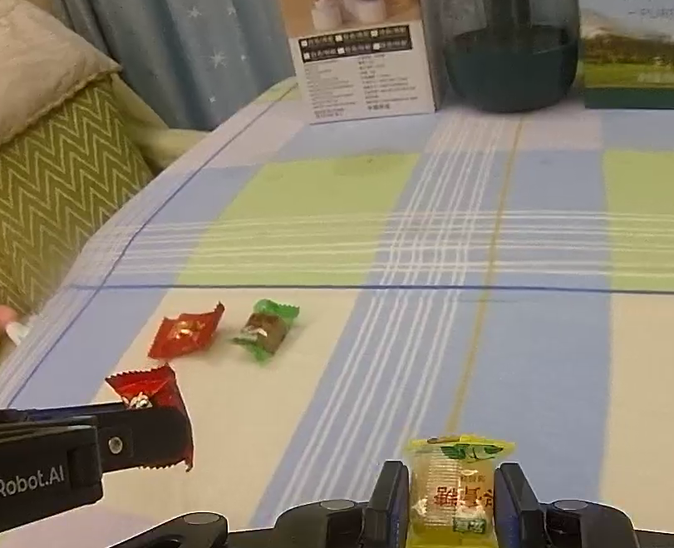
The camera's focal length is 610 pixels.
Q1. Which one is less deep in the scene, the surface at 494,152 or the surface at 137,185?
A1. surface at 494,152

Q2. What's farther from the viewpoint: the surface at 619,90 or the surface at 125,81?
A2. surface at 125,81

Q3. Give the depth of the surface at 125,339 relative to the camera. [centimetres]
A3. 41

